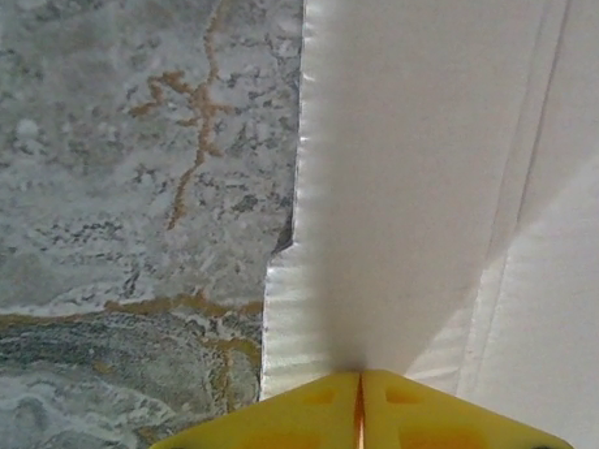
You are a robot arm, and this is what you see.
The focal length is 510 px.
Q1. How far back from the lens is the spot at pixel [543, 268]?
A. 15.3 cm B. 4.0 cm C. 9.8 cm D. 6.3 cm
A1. C

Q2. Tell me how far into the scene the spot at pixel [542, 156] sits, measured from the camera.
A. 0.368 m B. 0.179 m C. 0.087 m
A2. C

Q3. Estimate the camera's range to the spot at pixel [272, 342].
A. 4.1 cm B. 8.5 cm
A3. B

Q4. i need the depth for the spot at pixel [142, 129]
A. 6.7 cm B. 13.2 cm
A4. A

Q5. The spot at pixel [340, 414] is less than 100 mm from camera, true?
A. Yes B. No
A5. A

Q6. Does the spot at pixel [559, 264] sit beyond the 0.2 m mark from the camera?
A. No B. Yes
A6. A

